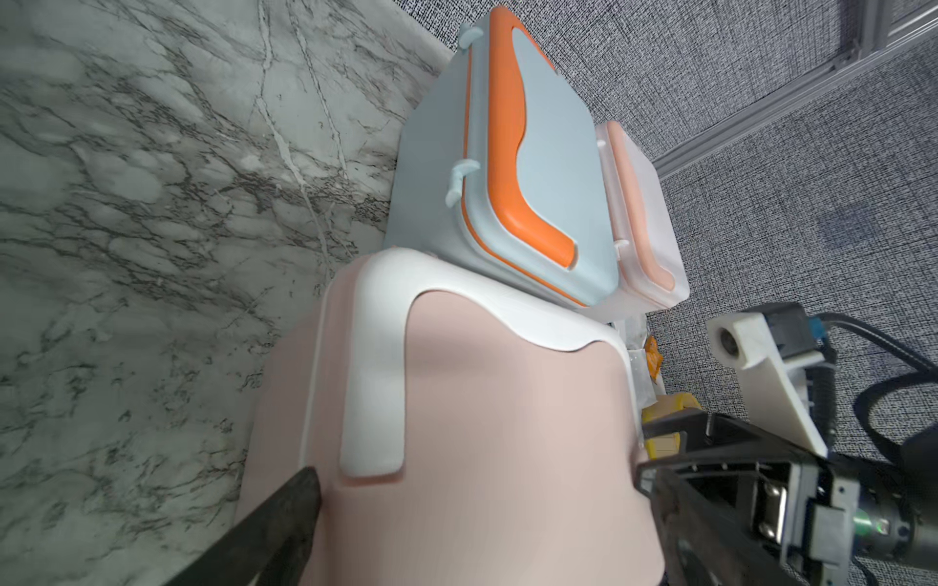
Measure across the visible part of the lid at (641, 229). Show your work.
True size ≈ 22.2 cm
Edge pixels: (612, 121), (662, 307)
Size in the image = sqrt((662 - 612)^2 + (307 - 121)^2) = 193 px
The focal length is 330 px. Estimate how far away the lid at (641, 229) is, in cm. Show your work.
Depth = focal length * true size / size in the image = 330 * 22.2 / 193 = 38.0 cm
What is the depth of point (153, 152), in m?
0.202
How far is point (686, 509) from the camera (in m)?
0.078
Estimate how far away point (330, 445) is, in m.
0.091
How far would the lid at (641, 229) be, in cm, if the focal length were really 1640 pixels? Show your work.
Depth = focal length * true size / size in the image = 1640 * 22.2 / 193 = 188.6 cm
